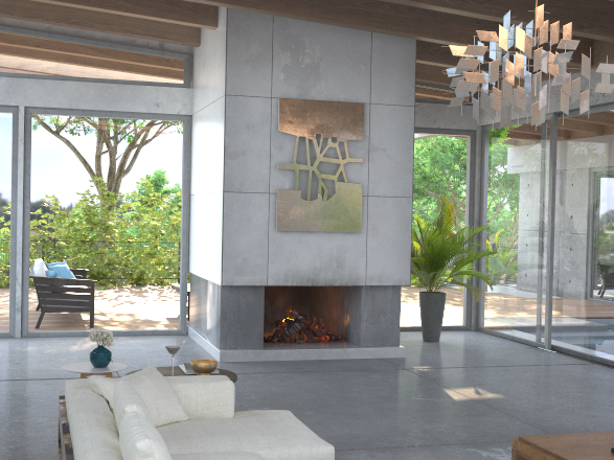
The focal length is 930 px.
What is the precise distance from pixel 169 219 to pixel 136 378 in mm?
6239

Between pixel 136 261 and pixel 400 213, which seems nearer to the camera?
pixel 400 213

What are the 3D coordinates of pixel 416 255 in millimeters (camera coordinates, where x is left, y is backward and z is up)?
(-1367, -11517, -319)

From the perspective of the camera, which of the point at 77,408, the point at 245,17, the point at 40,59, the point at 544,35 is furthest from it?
the point at 40,59

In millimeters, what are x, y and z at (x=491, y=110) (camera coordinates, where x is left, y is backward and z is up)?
(-860, -4321, 559)

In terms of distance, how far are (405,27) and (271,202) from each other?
2.19 meters

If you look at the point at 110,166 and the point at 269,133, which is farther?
the point at 110,166

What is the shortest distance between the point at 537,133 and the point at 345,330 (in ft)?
10.8

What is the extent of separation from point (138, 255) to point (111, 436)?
7.29m

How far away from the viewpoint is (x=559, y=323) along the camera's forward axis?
10.6 meters

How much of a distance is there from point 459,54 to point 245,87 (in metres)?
5.55

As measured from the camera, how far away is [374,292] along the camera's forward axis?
991cm

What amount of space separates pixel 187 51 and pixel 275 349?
4.01m

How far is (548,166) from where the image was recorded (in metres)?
10.7

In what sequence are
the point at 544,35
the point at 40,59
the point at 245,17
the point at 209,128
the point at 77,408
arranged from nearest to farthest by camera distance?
the point at 544,35, the point at 77,408, the point at 245,17, the point at 209,128, the point at 40,59

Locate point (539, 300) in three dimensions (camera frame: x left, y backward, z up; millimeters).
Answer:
(-2731, -10865, -831)

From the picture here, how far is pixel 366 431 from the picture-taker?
647cm

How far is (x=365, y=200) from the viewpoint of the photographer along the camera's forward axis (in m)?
9.72

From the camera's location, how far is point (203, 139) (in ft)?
34.4

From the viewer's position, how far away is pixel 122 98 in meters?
11.1

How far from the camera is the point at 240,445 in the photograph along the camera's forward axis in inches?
190

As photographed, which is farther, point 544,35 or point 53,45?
point 53,45

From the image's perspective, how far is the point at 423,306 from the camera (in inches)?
439
